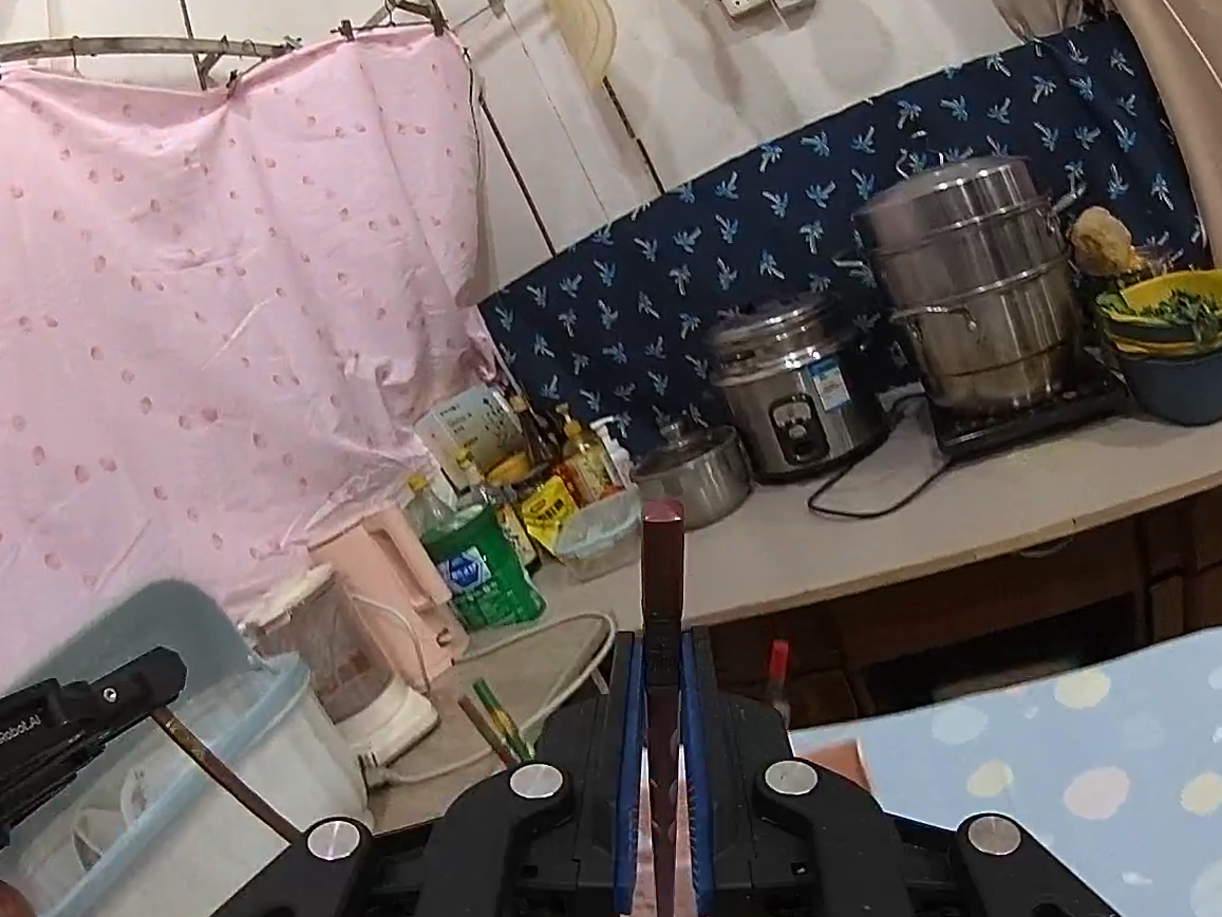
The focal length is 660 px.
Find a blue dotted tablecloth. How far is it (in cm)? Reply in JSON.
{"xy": [1189, 786], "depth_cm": 28.6}
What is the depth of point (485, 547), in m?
0.914
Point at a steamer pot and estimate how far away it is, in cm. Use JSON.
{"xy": [978, 289], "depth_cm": 71.8}
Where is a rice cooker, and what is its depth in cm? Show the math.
Location: (793, 406)
Edge pixels: (758, 312), (829, 467)
Apparent span = √((829 - 758)² + (467 - 312)²) = 170 px
True span ≈ 25.6 cm
Distance from the camera = focal length · true span / apparent span = 660 · 25.6 / 170 = 99.4 cm
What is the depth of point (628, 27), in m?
1.112
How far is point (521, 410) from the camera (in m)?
1.254
